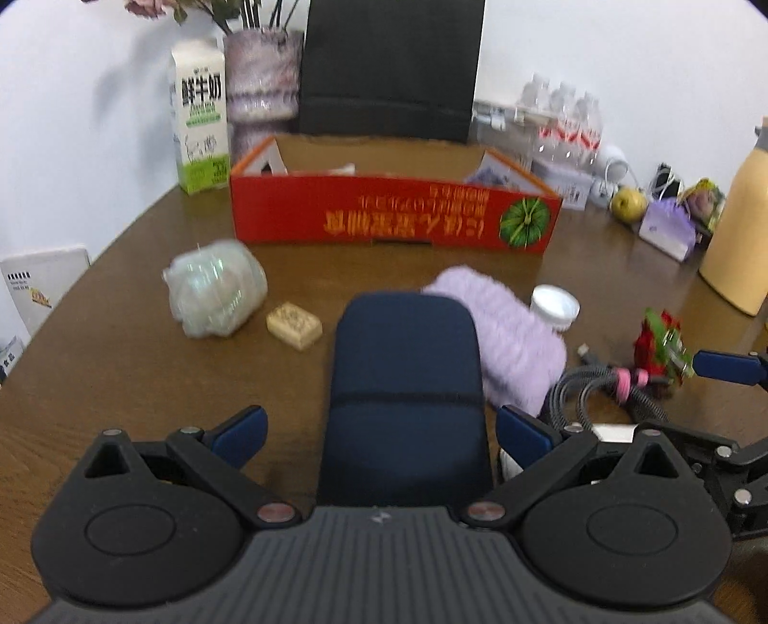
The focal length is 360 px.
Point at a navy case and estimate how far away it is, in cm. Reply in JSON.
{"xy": [406, 379], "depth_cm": 15.2}
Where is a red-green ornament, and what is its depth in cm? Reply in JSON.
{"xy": [660, 343], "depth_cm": 19.8}
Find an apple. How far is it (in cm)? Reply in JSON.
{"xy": [629, 203], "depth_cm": 50.0}
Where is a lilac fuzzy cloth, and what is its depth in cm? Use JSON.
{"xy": [509, 331], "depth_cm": 19.0}
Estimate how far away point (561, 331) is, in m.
0.26
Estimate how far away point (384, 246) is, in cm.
33.3
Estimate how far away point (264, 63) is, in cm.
38.0
